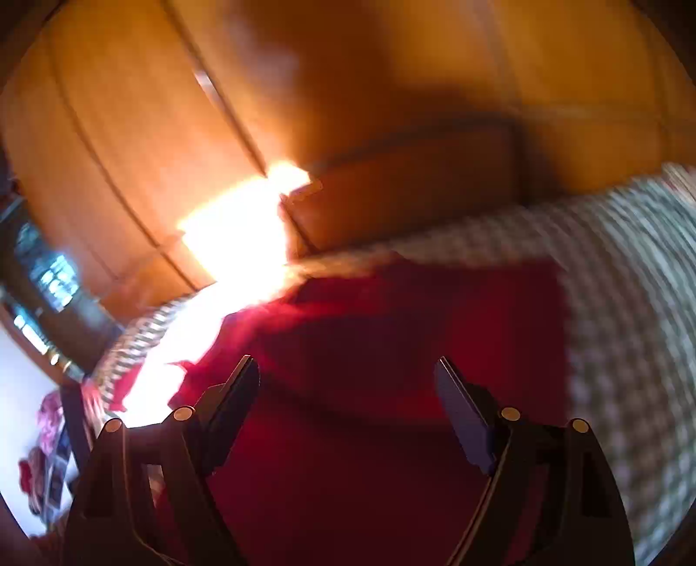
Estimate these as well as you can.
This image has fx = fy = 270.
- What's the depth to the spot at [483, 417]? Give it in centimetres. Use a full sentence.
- Relative to the camera, the spot at [483, 417] sits at a depth of 6.9 centimetres.
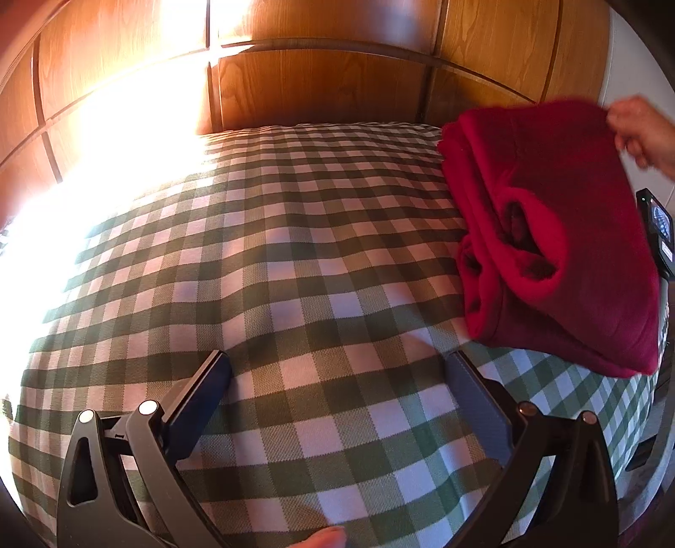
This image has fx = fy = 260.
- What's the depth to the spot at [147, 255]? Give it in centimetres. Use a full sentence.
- Relative to the camera, the spot at [147, 255] sits at a depth of 14.5 centimetres.
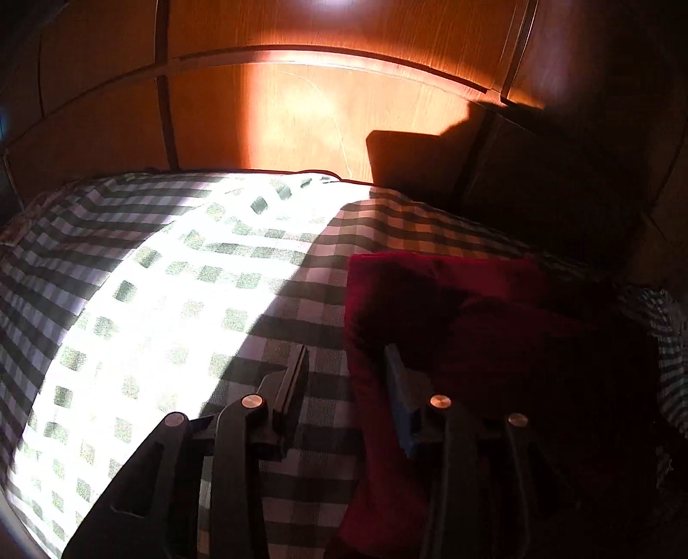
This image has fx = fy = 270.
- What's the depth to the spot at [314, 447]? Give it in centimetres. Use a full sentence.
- Relative to the camera, the spot at [314, 447] sits at a depth of 11.8 centimetres.
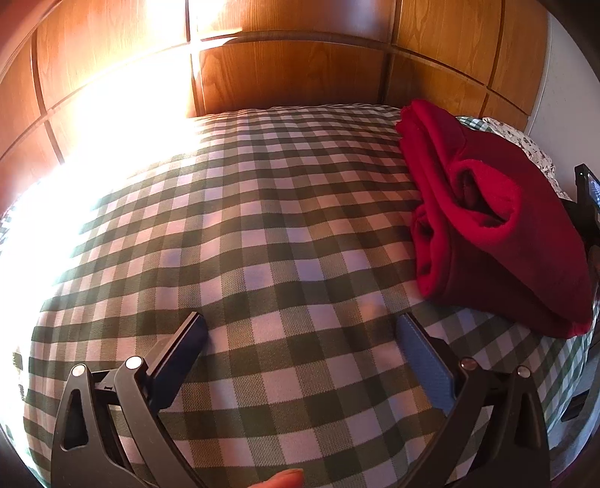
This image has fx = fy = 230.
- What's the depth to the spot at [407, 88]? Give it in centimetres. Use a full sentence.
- Relative to the camera, the spot at [407, 88] sits at a depth of 39.7 centimetres.
